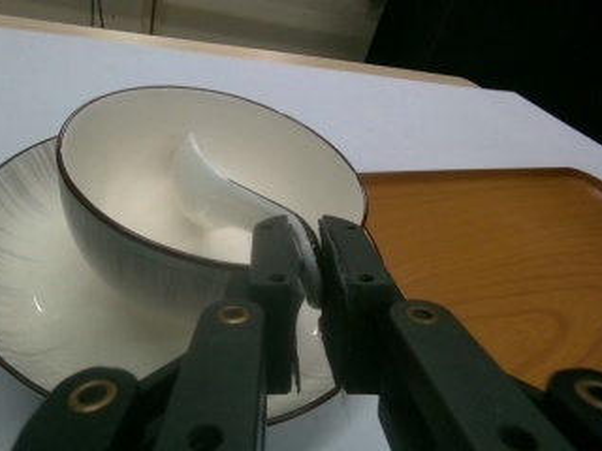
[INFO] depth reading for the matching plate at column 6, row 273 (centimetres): 15
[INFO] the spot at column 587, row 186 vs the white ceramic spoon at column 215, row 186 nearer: white ceramic spoon at column 215, row 186
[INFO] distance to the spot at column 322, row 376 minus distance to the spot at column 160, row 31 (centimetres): -123
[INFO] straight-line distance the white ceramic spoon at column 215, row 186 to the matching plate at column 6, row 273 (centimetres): 9
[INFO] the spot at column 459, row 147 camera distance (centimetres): 45
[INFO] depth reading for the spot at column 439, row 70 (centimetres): 158
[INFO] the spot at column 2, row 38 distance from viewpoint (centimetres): 31
